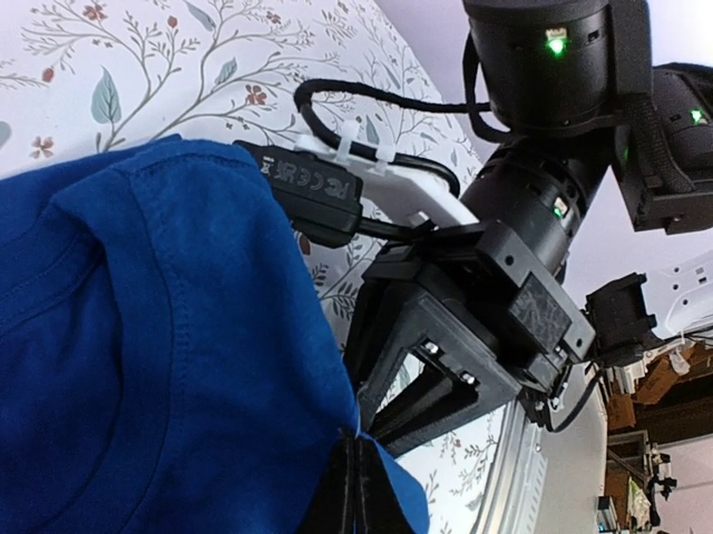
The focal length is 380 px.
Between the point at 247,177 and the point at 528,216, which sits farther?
the point at 528,216

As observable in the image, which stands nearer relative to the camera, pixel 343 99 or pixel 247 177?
pixel 247 177

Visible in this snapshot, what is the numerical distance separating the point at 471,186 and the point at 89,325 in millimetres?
158

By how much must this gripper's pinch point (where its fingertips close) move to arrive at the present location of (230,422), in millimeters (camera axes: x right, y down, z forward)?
(-38, -3, 12)

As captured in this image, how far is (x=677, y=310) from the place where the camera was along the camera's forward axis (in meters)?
0.26

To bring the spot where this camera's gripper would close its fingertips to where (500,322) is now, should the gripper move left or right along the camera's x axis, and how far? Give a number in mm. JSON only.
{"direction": "right", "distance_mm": 48}

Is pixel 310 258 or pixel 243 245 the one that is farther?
pixel 310 258

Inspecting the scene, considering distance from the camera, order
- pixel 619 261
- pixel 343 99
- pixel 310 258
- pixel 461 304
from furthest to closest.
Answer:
pixel 619 261 > pixel 343 99 > pixel 310 258 > pixel 461 304

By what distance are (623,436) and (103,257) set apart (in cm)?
368.1

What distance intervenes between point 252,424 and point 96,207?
0.08 meters

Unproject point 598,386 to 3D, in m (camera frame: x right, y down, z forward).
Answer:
(0.559, 0.284, 0.709)

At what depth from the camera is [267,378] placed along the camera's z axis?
0.353ft

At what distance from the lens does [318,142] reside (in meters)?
0.13

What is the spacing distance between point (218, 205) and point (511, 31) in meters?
0.11

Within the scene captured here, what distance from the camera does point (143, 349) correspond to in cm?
9.8

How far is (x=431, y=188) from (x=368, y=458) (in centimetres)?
9.1

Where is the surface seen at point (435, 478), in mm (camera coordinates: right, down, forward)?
(53, 141, 215)

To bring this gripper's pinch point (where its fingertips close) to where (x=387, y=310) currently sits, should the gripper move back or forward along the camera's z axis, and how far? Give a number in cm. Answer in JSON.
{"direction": "forward", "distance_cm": 3.8}

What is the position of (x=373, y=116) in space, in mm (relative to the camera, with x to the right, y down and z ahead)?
(17, -118, 292)

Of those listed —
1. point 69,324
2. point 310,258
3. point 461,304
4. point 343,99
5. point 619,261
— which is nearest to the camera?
point 69,324

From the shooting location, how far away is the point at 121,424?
93 mm

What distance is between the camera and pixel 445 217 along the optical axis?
0.14 m

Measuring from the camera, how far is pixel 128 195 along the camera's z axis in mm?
89

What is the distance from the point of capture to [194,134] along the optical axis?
164mm

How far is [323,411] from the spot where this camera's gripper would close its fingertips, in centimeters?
1.6

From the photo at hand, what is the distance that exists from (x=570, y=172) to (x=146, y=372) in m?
0.17

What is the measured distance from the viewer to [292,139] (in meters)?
0.21
